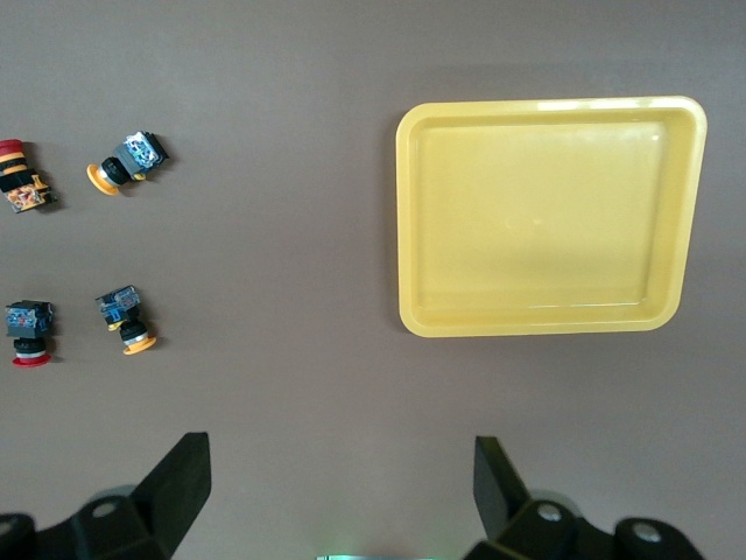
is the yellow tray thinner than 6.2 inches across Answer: no
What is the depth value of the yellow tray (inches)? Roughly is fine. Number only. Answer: 21
